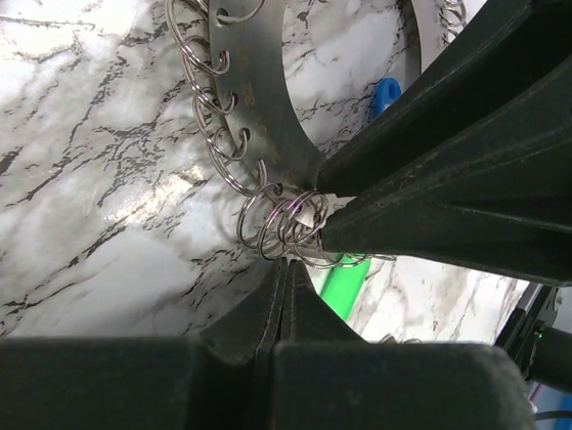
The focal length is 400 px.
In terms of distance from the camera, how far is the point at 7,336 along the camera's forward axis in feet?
0.317

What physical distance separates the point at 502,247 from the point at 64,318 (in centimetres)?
12.7

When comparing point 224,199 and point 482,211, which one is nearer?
point 482,211

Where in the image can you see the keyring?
[253,81]

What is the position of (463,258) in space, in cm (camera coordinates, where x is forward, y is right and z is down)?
(12.2, 5.5, 1.4)

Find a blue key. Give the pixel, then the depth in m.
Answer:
(385, 94), 0.174 m

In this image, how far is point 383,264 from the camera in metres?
0.205

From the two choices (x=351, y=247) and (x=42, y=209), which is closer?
(x=42, y=209)

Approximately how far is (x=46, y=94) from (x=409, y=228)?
10.0 centimetres

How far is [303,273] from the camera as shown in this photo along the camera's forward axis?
127mm

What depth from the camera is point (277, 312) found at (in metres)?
0.094

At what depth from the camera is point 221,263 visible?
13.5cm

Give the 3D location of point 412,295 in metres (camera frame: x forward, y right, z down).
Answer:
(0.233, 0.075, 0.048)

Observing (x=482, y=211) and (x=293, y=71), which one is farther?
(x=293, y=71)

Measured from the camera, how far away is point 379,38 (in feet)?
0.564

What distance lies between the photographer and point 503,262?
119mm

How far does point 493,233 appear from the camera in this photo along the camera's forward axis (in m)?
0.119

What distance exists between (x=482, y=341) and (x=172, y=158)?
12.76 inches
